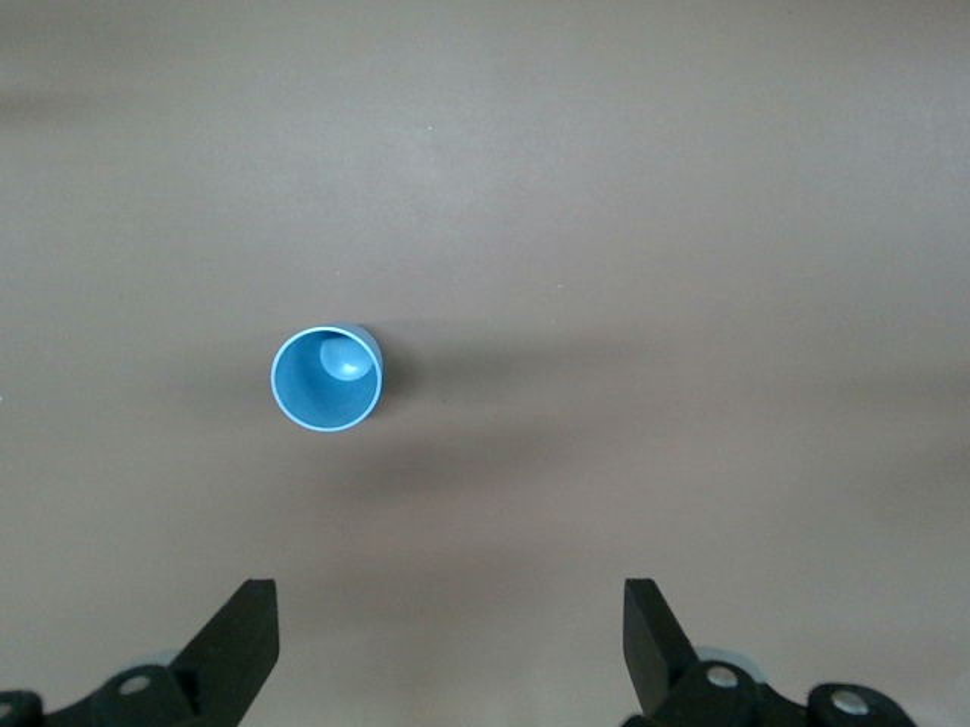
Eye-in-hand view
1. The blue cup at (x=328, y=370) — how much sideways and how much up or down to line up, in cm?
Left: 13.2 cm, up: 3.1 cm
2. Tell me whether the jaws would still fall short of the blue cup at (x=328, y=370) once pushed 53 cm along their axis. Answer yes or no.
No
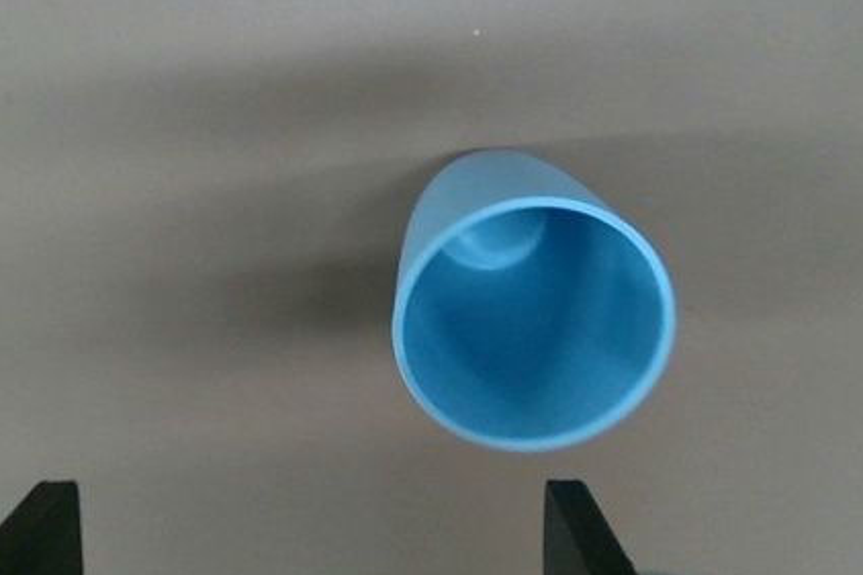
3. The blue cup at (x=532, y=297) — how much sideways and how much up or down to line up, in cm?
Right: 7.4 cm, up: 1.2 cm
4. Tell me whether the jaws would still fall short of the blue cup at (x=532, y=297) once pushed 10 cm along their axis. Answer yes or no.
Yes
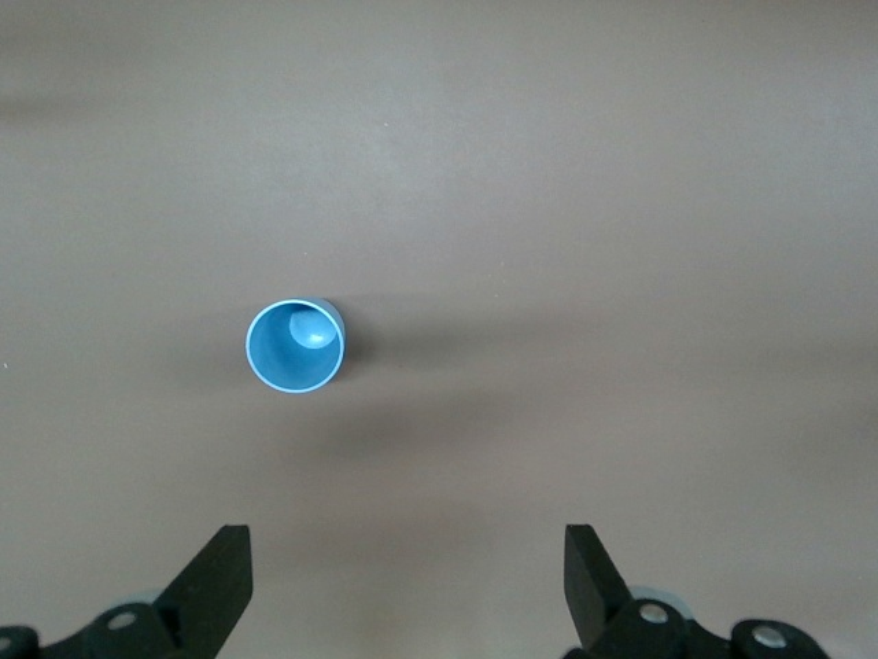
5. The blue cup at (x=297, y=335) — how much sideways and how much up or down to line up, in cm?
Left: 13.4 cm, up: 3.0 cm
6. Tell me whether the jaws would still fall short of the blue cup at (x=297, y=335) once pushed 20 cm along their axis. Answer yes or no.
Yes
